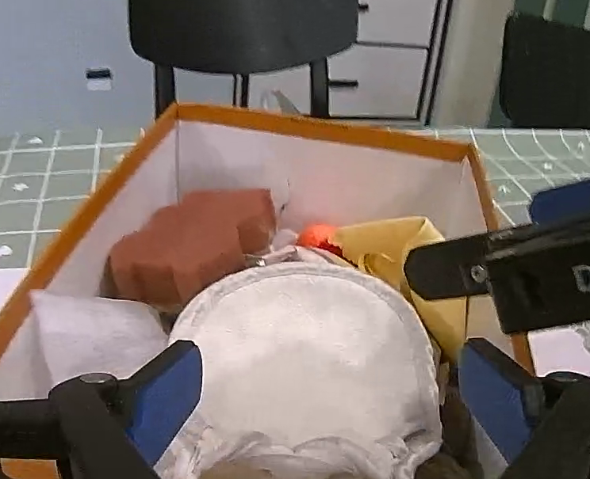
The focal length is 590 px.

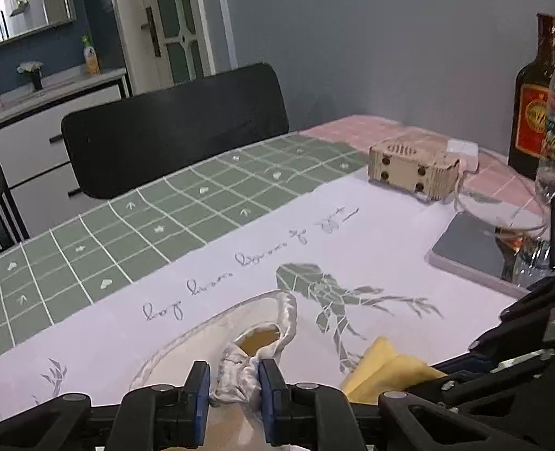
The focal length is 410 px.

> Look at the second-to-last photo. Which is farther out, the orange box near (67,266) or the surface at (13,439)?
The orange box near (67,266)
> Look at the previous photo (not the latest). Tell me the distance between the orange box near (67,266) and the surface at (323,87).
33.8 in
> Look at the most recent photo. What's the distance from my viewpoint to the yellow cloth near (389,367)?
8.1 in
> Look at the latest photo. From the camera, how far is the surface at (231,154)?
25.4 in
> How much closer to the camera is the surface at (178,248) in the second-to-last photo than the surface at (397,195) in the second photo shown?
7.0 in
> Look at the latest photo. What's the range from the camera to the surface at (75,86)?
63.4 in
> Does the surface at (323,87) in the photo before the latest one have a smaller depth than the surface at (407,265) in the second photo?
No
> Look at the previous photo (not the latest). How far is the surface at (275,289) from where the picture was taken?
11.8 in
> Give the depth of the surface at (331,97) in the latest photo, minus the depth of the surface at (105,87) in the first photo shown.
-38.2 in
